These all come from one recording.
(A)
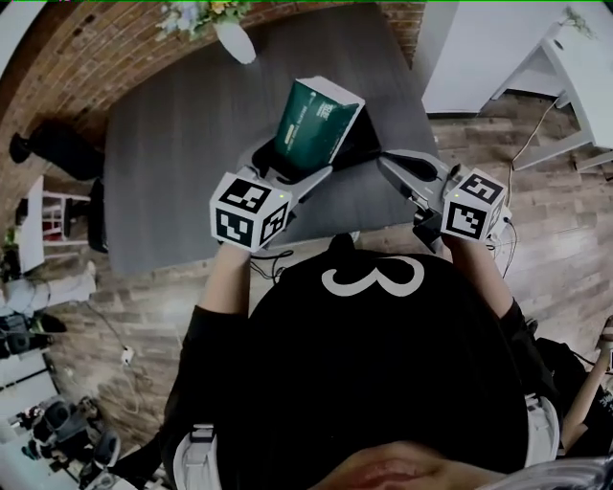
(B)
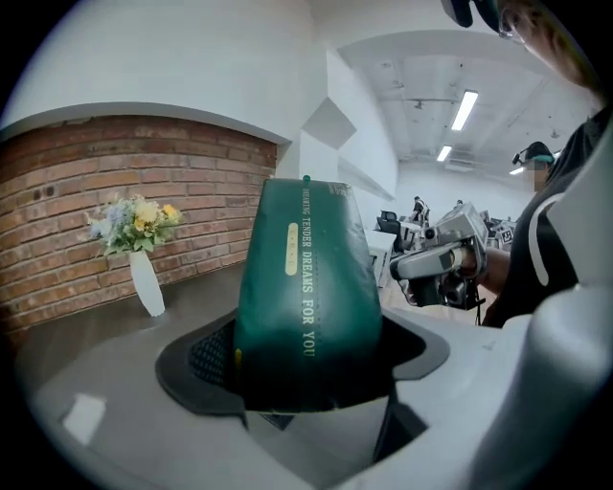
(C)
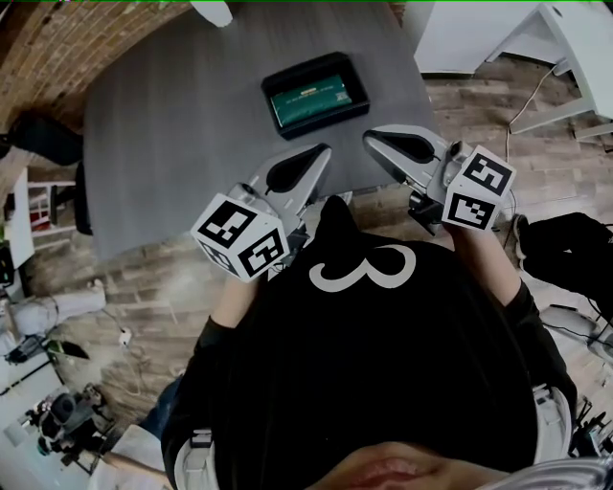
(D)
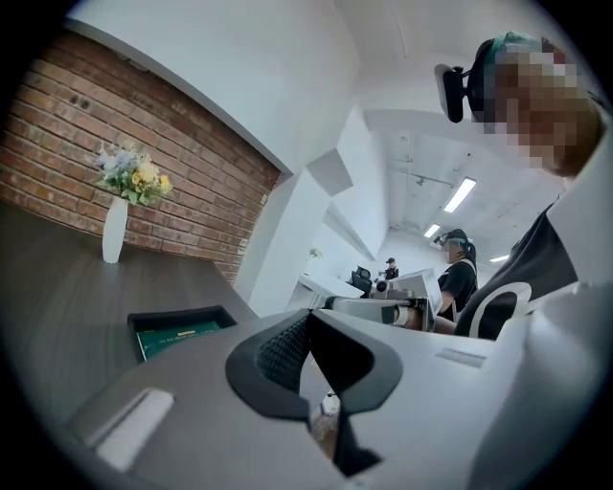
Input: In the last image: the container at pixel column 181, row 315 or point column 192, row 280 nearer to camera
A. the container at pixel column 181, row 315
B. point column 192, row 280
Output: A
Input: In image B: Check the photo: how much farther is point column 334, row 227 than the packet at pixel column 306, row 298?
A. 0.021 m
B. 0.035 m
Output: A
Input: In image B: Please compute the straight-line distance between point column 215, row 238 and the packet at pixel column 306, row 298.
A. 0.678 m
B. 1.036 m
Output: A
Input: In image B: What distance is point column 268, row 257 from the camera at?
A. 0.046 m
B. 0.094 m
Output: B
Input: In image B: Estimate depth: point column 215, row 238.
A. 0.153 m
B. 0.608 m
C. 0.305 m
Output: B
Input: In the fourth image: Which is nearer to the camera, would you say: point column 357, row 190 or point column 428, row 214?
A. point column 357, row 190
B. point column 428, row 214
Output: A
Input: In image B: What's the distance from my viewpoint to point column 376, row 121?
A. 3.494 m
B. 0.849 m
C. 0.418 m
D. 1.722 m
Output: D
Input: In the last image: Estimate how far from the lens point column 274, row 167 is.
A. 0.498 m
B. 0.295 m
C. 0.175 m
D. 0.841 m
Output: D
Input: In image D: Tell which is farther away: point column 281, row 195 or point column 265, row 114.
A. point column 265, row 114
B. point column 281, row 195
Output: B
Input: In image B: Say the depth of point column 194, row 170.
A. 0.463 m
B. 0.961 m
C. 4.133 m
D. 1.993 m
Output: A
